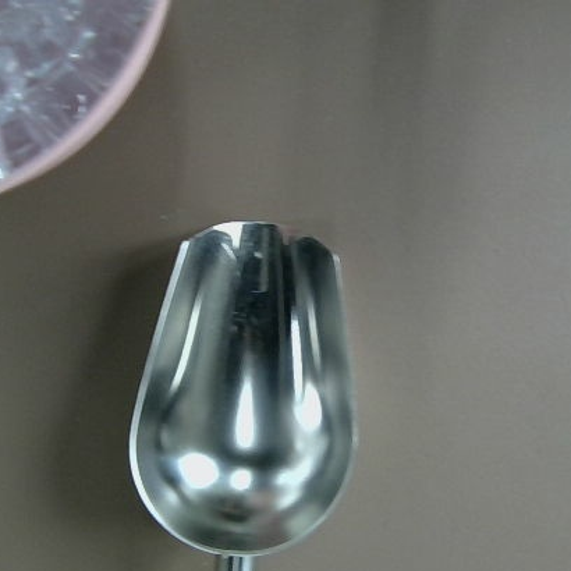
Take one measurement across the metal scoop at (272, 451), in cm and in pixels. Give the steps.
True size: about 9.7 cm
Opposite edges: (133, 424), (349, 467)
Size in pixels = sqrt((349 - 133)^2 + (467 - 424)^2) = 220 px
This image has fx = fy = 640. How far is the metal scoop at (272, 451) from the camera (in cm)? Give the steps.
Depth = focal length * true size / size in pixels = 640 * 9.7 / 220 = 28.2 cm
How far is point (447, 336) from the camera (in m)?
0.316
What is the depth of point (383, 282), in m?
0.312
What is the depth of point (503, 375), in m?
0.320
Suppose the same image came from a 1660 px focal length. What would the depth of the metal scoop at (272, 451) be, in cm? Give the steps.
Depth = focal length * true size / size in pixels = 1660 * 9.7 / 220 = 73.2 cm
